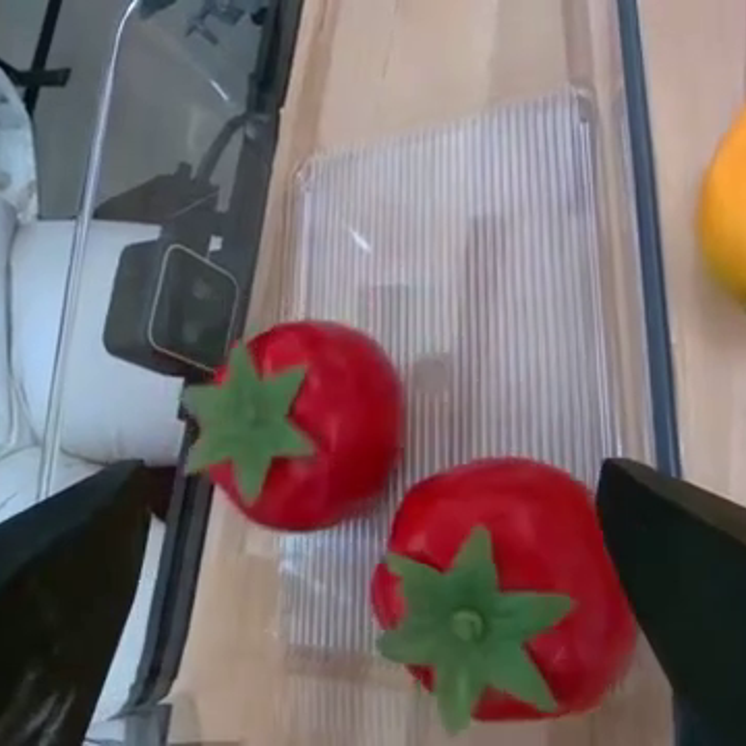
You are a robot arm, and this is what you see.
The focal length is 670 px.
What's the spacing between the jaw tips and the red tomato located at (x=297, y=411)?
Around 0.088 m.
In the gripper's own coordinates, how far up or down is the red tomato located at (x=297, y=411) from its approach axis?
Down 0.021 m.
